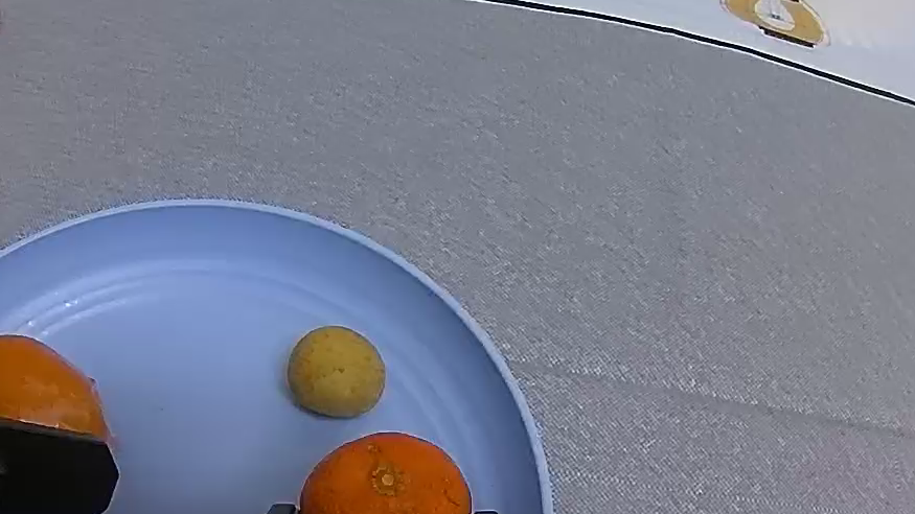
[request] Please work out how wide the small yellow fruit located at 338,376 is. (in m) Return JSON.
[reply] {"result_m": 0.028}
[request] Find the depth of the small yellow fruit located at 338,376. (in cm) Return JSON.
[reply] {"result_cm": 21.5}
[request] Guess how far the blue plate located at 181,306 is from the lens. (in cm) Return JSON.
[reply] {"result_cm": 23.9}
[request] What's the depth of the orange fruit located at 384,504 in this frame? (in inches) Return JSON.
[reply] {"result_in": 5.3}
